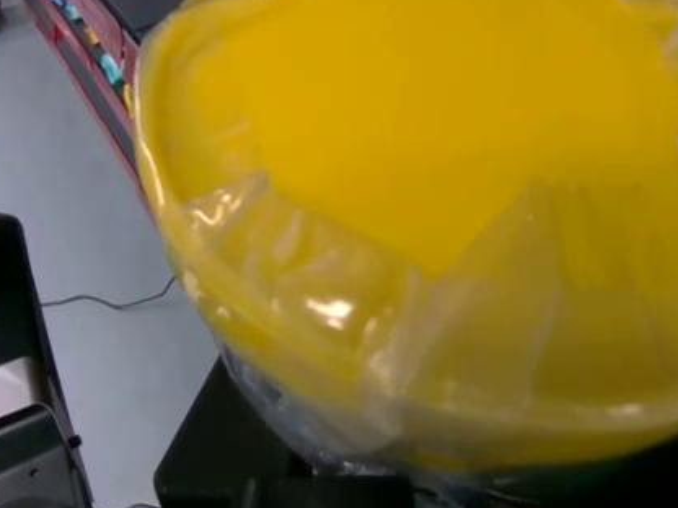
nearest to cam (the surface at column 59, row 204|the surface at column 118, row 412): The surface at column 118, row 412.
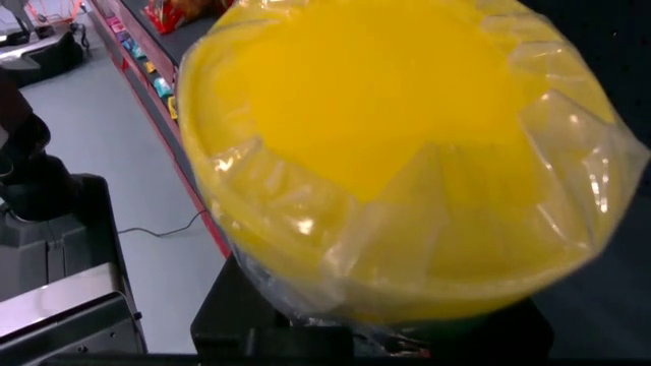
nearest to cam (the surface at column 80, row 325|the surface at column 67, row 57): The surface at column 80, row 325.
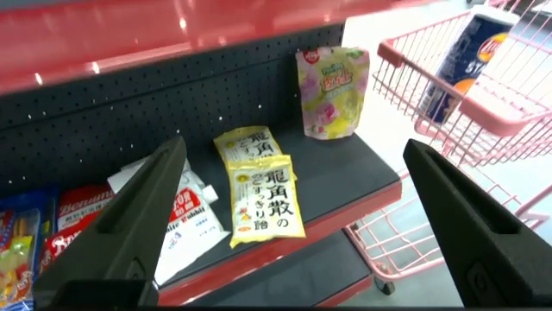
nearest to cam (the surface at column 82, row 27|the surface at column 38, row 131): The surface at column 82, row 27.
